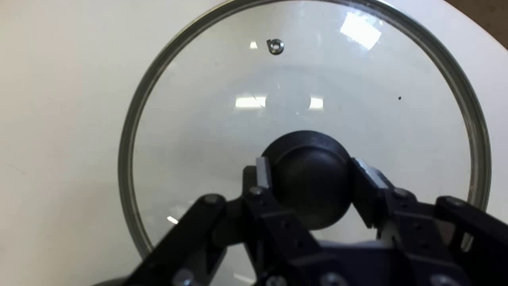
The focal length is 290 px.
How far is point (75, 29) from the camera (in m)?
0.300
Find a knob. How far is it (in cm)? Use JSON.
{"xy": [311, 178], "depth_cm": 15.4}
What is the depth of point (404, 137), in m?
0.304
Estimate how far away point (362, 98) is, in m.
0.299
